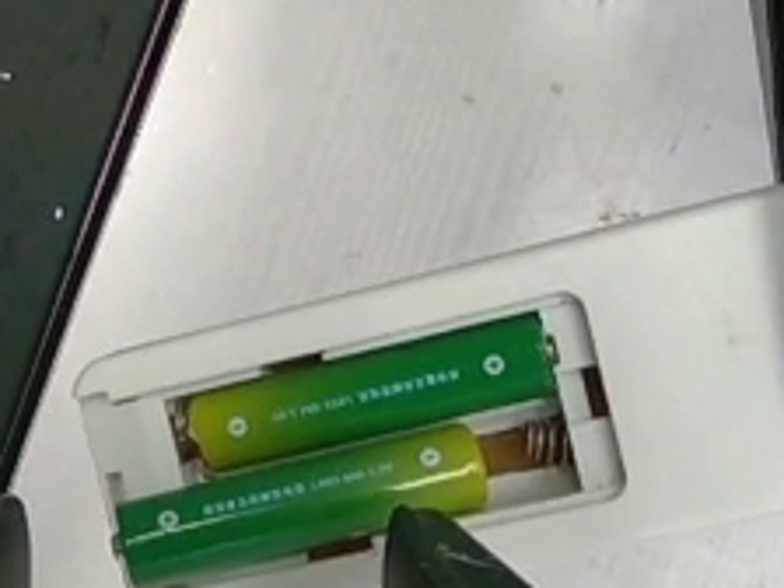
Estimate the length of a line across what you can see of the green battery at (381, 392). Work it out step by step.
Actual size ≈ 4.3 cm
Edges: (191, 437), (552, 353)
Size in pixels = √((552 - 191)² + (437 - 353)²) = 371 px
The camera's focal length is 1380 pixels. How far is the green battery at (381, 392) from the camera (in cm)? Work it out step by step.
Distance = focal length × actual size / size in pixels = 1380 × 4.3 / 371 = 16.0 cm
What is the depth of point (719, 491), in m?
0.151
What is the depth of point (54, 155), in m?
0.329
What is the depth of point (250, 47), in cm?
33.0
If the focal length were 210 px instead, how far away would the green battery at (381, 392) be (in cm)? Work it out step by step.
Distance = focal length × actual size / size in pixels = 210 × 4.3 / 371 = 2.4 cm
